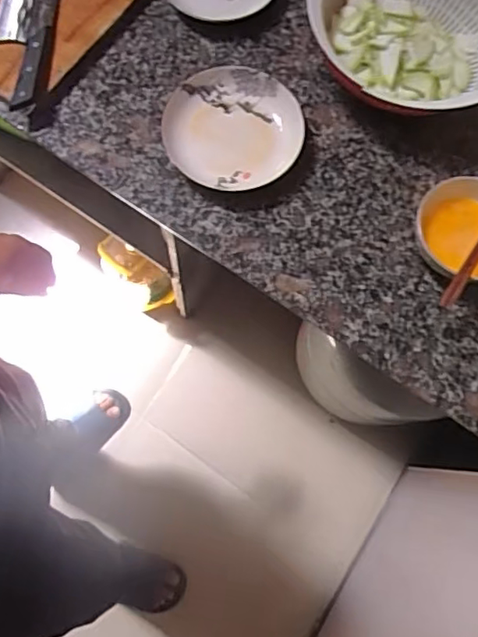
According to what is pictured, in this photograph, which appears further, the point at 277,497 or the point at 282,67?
the point at 277,497

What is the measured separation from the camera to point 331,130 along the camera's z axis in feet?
2.497

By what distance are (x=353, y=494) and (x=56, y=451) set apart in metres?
0.666

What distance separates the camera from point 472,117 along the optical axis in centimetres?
76.3

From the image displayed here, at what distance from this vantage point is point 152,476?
1387mm

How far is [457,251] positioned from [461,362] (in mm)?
131

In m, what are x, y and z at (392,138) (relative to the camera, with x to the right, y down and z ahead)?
(0.204, -0.239, 0.763)

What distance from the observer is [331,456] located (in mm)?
1378

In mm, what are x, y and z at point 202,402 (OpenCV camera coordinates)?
(-89, 198, 1429)

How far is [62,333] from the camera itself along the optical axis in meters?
1.397

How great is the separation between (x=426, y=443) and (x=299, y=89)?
2.789 ft

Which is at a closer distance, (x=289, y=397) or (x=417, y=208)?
(x=417, y=208)

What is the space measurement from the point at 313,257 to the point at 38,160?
0.647 m

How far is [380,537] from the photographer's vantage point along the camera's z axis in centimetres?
130.0

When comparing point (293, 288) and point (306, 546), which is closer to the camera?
point (293, 288)

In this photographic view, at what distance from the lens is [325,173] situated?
2.463ft

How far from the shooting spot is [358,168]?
2.470 feet

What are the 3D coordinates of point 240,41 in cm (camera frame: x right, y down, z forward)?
(0.3, -38.7, 78.5)

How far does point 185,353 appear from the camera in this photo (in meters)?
1.440

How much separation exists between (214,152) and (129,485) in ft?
2.969

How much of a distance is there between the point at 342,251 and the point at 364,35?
0.279 meters
